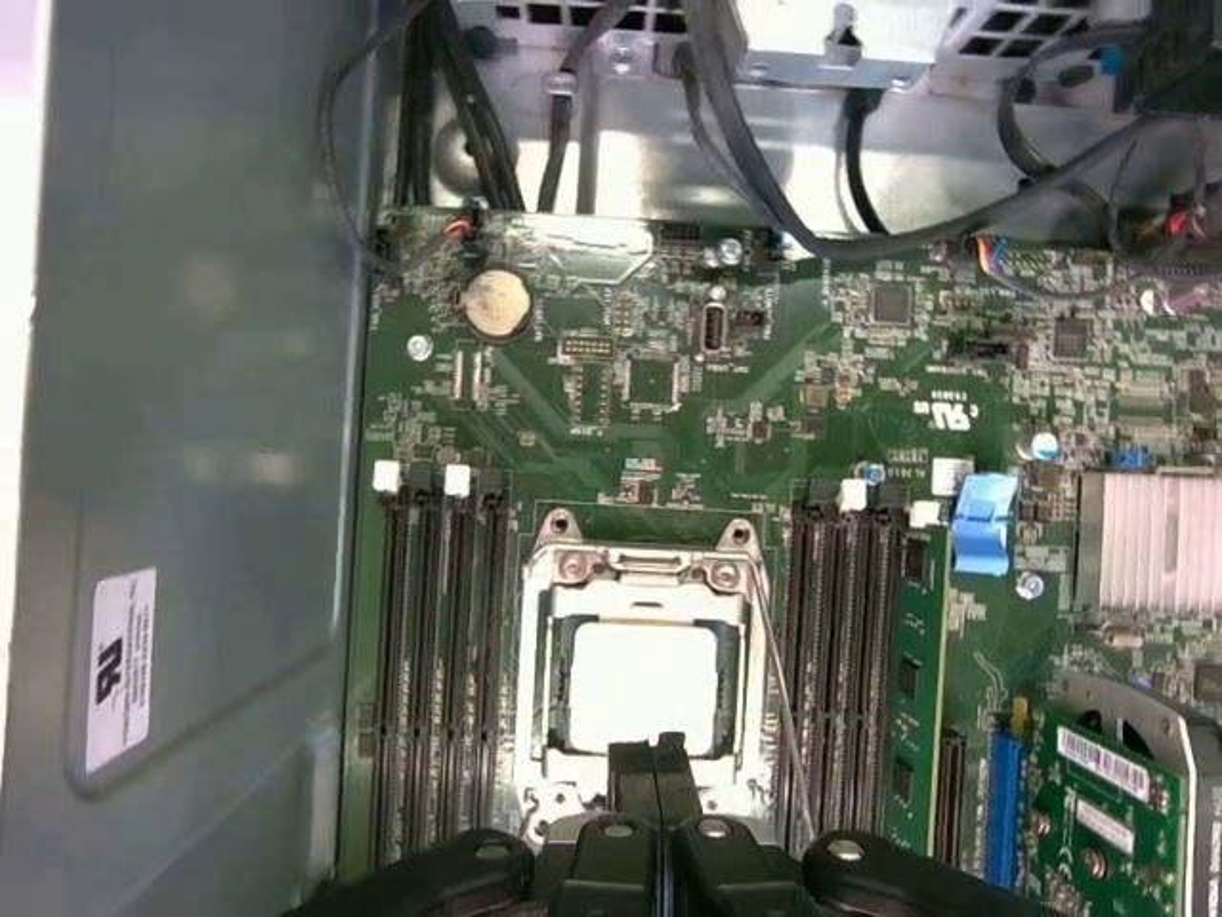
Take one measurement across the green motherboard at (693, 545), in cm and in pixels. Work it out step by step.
Physical size ≈ 22.5 cm
Opposite edges: (356, 545), (1075, 545)
Size in the image = 1075 - 356 = 719 px
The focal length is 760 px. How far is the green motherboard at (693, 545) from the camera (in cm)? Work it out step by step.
Distance from the camera = focal length × physical size / size in the image = 760 × 22.5 / 719 = 23.8 cm
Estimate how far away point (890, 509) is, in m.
0.221
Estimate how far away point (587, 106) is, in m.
0.250
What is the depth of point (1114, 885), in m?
0.185
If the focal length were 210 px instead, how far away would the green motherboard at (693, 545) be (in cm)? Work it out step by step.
Distance from the camera = focal length × physical size / size in the image = 210 × 22.5 / 719 = 6.6 cm
